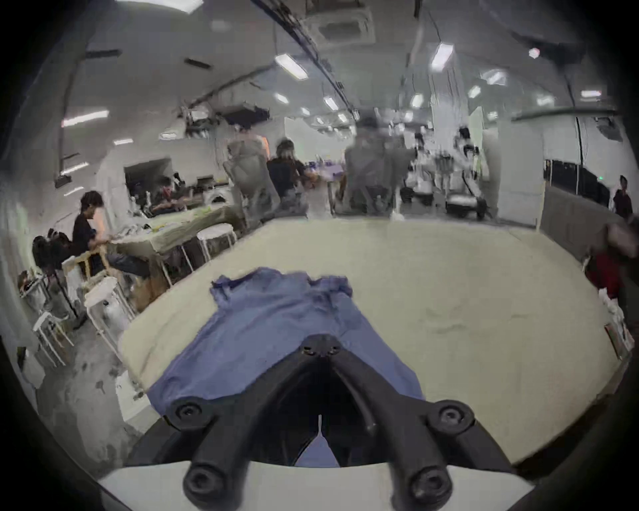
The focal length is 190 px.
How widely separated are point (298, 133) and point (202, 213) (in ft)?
21.276

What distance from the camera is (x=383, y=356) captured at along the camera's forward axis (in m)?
0.305

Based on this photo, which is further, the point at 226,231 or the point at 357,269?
the point at 226,231

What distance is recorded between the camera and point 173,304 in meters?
0.504

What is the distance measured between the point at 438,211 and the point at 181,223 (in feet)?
12.109

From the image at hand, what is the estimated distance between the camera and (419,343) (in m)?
0.319

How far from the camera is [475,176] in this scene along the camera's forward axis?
2177mm

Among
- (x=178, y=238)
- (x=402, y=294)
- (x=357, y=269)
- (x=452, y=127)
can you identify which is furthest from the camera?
(x=452, y=127)

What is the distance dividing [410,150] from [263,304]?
4.139 feet

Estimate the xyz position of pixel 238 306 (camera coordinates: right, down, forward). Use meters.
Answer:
(-0.219, 0.136, 0.466)

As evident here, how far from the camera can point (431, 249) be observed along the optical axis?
676 mm

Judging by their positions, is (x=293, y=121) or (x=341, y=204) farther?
(x=293, y=121)

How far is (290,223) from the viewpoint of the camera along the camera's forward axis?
1189mm

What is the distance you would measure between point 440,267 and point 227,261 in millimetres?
839

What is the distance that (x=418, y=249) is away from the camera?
0.689 meters

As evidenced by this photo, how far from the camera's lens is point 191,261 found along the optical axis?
1465 mm

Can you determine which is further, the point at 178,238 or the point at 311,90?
the point at 311,90

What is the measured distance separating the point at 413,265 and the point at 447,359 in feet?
1.194

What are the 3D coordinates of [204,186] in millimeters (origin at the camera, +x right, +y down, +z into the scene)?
(-1758, -1057, 2409)

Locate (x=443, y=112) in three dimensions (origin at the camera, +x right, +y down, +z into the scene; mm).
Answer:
(3612, -4217, 3696)

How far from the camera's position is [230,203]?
1884 millimetres

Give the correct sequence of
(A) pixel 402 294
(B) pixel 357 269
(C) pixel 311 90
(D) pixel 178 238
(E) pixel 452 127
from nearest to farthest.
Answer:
1. (A) pixel 402 294
2. (B) pixel 357 269
3. (D) pixel 178 238
4. (E) pixel 452 127
5. (C) pixel 311 90

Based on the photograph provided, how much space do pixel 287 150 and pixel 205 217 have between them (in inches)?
39.06
